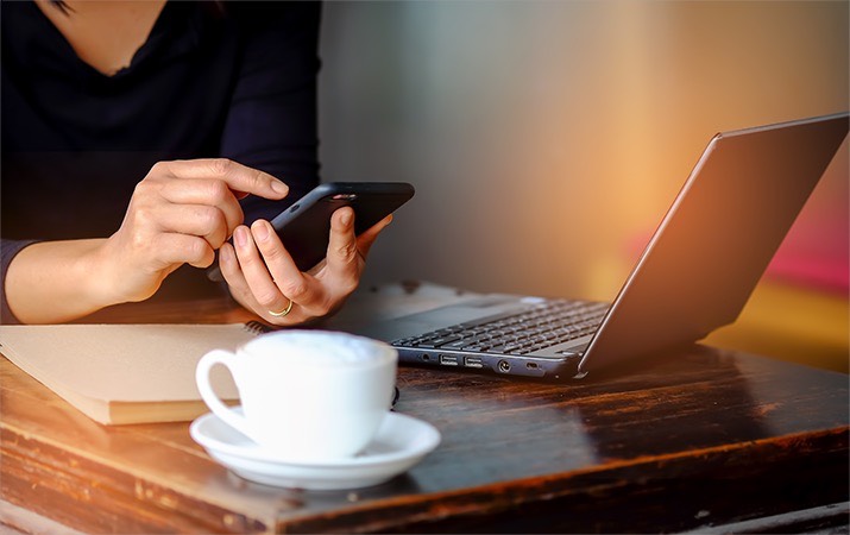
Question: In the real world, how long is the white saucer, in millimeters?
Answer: 119

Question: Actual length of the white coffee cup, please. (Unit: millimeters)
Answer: 104

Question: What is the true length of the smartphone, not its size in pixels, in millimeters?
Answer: 165

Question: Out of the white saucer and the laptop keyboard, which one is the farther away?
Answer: laptop keyboard

